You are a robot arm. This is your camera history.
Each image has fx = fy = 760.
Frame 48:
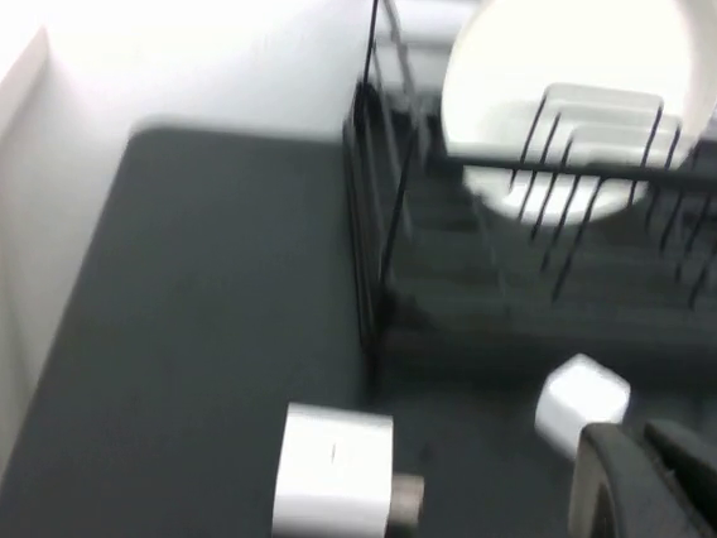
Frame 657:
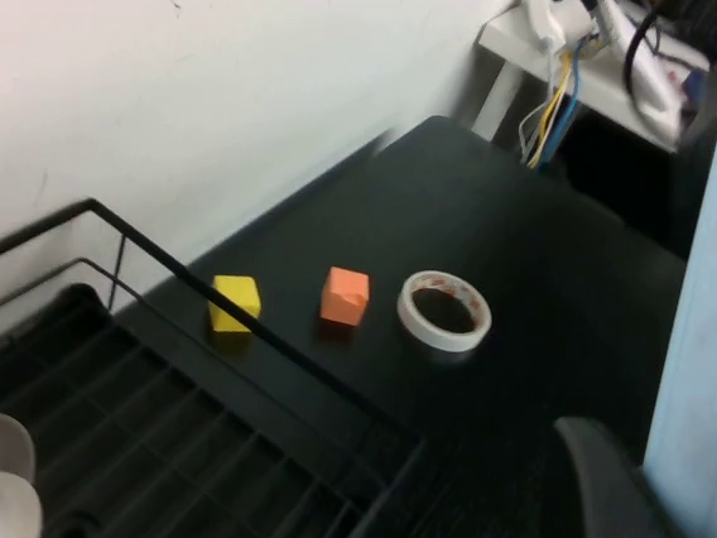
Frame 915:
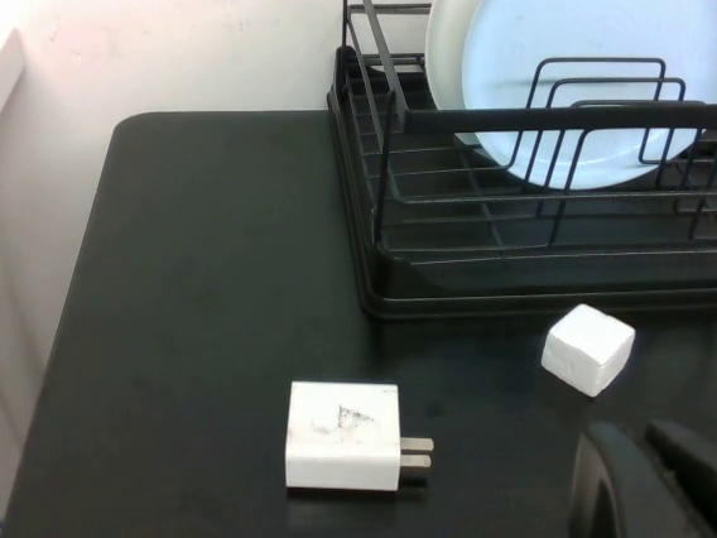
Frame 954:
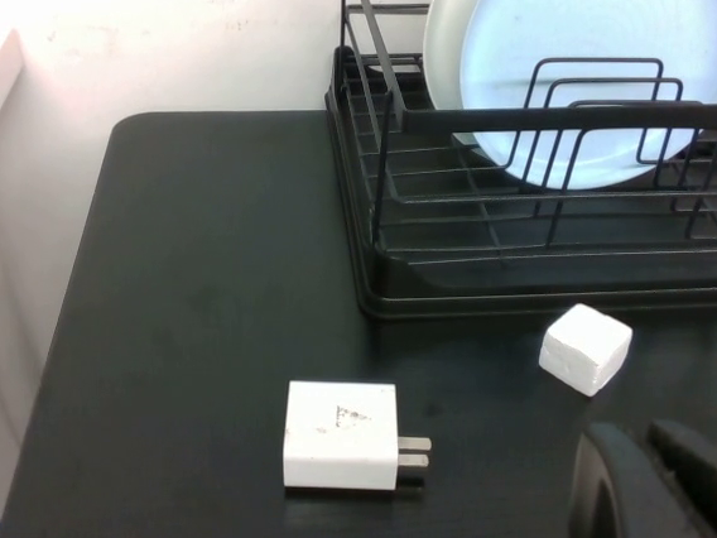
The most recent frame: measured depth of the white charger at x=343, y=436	36.1 cm.
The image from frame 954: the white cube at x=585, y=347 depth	41.9 cm.
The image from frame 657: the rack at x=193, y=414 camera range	61.4 cm.
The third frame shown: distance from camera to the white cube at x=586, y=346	41.9 cm.
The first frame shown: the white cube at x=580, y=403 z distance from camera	42.4 cm.
